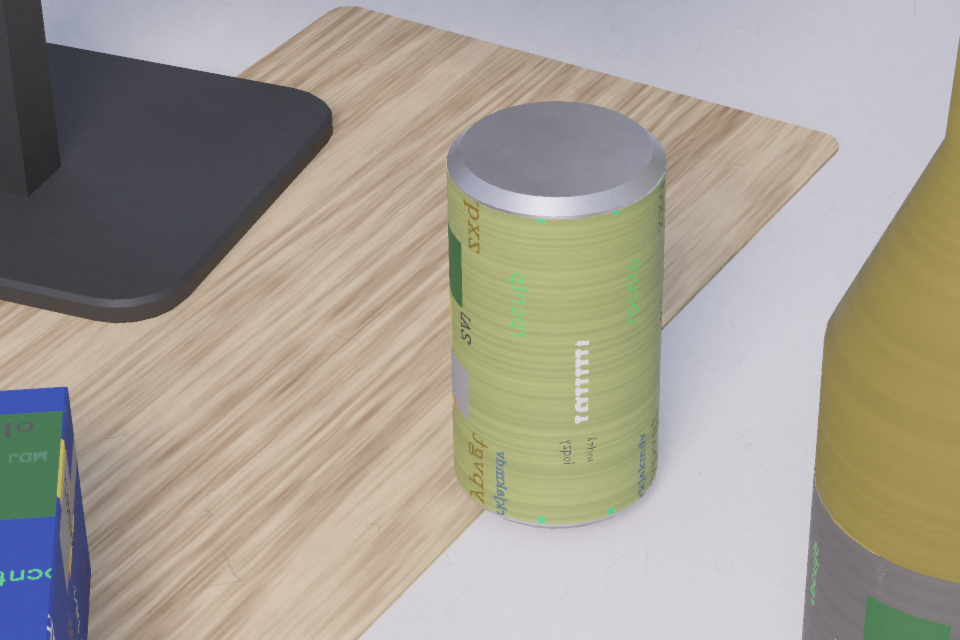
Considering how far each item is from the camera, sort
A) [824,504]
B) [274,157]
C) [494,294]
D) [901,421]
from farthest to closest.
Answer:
1. [274,157]
2. [494,294]
3. [824,504]
4. [901,421]

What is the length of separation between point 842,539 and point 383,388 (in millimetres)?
326

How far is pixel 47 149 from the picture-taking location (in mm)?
973

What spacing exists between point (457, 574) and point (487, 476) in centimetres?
3.3

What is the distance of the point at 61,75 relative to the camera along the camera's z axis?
1.05m

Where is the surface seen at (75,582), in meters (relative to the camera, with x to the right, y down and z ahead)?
(-0.117, 0.076, 0.741)

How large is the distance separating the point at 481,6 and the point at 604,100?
0.10 m

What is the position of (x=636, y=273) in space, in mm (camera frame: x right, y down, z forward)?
(47, -14, 764)

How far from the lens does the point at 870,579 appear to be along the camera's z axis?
0.57 m

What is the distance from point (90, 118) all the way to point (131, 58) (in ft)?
0.17

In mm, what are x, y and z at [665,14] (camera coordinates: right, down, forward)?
(80, -133, 1111)

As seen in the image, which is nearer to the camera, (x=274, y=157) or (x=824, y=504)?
(x=824, y=504)

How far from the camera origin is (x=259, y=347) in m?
0.90

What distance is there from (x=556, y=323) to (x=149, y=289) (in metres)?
0.20

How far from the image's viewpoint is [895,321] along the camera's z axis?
0.54 meters

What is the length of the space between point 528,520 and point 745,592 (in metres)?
0.07

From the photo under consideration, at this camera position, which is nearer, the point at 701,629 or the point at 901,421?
the point at 901,421

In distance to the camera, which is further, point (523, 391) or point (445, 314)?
point (445, 314)

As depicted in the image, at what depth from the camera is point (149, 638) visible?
769 mm

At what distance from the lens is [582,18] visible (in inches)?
43.65

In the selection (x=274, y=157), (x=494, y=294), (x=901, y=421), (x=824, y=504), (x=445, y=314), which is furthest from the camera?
(x=274, y=157)

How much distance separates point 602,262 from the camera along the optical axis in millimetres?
753

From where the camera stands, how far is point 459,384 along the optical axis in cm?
79.9
